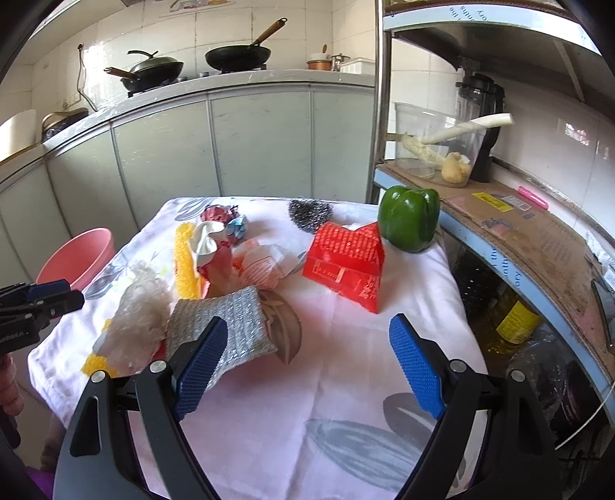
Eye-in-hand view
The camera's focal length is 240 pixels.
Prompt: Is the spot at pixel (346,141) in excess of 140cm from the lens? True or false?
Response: False

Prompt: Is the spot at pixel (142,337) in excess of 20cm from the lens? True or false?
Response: False

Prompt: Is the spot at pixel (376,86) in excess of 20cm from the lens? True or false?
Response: True

